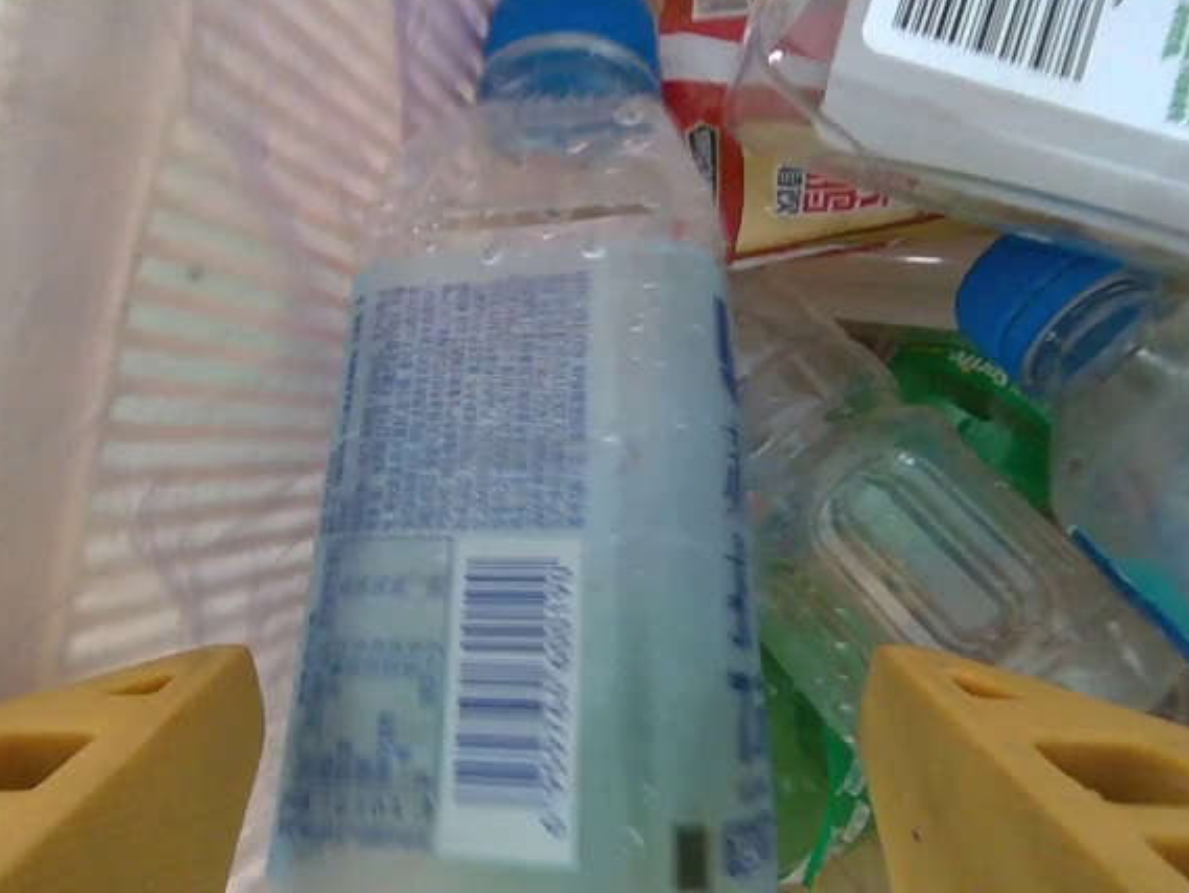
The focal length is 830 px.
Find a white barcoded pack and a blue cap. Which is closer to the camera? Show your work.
White barcoded pack: at (1062, 15), depth ≈ 11.4 cm
Blue cap: at (571, 11), depth ≈ 13.7 cm
Compare the depths: 11.4 < 13.7
Answer: white barcoded pack
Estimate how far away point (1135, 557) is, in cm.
13.1
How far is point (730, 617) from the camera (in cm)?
9.6
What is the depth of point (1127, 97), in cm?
11.5
